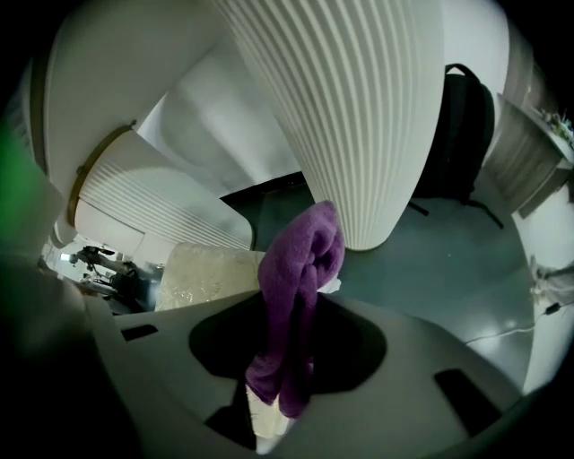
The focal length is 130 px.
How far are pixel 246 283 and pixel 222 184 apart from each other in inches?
29.79

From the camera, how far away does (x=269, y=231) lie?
654mm

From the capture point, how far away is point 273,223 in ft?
2.188

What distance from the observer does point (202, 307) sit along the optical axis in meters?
0.061

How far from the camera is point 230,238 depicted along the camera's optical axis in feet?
1.813

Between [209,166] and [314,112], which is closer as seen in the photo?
[314,112]

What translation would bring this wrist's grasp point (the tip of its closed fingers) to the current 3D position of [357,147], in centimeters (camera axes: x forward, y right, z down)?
(3.5, 9.4, -15.2)

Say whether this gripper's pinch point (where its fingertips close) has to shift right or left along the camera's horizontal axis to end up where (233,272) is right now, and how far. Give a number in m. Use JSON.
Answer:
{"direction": "left", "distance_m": 0.057}

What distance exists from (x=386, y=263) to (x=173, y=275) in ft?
1.991

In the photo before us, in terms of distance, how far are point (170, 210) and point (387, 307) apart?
0.761 m

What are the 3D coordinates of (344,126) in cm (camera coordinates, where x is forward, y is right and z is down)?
(12.5, 6.5, -11.4)

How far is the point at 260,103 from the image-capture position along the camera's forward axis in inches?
15.05

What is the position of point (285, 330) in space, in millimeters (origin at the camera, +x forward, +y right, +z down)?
(77, -1, 68)

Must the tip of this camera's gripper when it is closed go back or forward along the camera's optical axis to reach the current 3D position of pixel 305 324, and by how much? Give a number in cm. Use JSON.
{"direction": "back", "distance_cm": 2.7}

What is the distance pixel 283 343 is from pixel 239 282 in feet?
0.274

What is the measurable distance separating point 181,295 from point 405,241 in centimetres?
66.0

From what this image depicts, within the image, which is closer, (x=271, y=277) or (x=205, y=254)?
(x=271, y=277)

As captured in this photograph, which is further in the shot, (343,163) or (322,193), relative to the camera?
(322,193)

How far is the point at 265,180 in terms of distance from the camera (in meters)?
0.716

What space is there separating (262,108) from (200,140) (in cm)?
31.8

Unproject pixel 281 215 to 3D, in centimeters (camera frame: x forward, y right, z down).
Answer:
(67.2, -3.0, -5.9)

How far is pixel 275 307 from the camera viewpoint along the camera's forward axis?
3.03 inches

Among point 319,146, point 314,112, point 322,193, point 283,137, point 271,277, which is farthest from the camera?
point 283,137

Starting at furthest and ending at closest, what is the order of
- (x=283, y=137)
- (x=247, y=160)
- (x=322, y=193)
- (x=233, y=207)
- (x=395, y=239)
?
(x=233, y=207) > (x=247, y=160) > (x=283, y=137) > (x=395, y=239) > (x=322, y=193)

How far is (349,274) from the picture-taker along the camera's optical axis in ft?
1.464

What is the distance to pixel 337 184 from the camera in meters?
0.214

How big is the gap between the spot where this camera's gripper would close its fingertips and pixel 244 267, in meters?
0.060
